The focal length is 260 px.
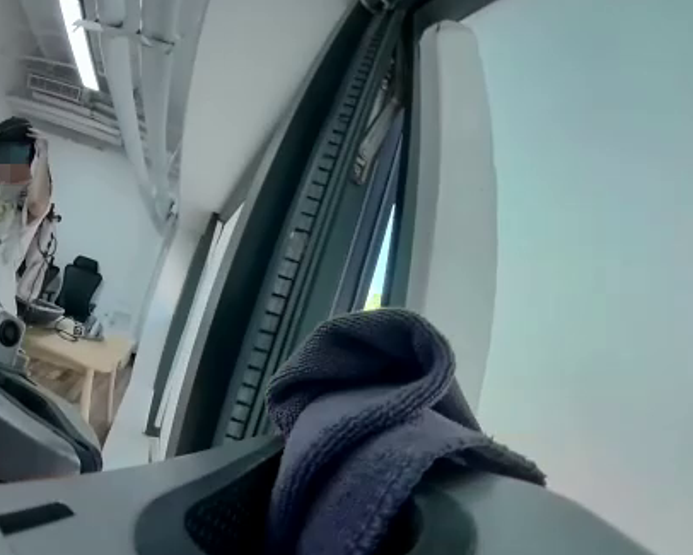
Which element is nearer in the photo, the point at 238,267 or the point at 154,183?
the point at 238,267

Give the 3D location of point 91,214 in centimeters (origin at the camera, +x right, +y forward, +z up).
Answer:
(-270.0, 202.1, 79.0)

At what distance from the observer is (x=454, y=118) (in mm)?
279

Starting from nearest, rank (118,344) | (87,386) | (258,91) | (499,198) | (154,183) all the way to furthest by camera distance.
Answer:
(499,198) → (258,91) → (87,386) → (118,344) → (154,183)

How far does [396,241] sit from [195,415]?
0.244 metres

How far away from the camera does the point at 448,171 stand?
280 millimetres

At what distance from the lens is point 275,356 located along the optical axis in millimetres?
183

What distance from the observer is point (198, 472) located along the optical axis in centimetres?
5.7

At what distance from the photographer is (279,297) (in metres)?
0.192

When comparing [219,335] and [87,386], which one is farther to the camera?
[87,386]

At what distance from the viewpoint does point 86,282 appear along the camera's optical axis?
1923 millimetres

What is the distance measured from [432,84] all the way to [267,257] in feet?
0.936

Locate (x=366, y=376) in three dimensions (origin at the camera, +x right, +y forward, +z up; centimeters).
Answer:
(0.8, 9.4, -3.8)

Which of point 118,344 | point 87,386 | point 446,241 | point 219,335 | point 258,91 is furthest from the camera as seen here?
point 118,344

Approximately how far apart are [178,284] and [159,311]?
11.96 inches

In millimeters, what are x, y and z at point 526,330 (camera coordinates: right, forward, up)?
(144, 184, -38)

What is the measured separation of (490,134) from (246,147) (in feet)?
3.059

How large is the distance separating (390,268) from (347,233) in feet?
0.181

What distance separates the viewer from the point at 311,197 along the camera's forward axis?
8.20 inches

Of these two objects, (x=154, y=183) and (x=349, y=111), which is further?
(x=154, y=183)

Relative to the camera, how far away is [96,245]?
206.2 centimetres

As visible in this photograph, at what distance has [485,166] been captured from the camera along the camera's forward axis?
24.5cm

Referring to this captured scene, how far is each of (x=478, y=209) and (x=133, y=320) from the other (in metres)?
3.190
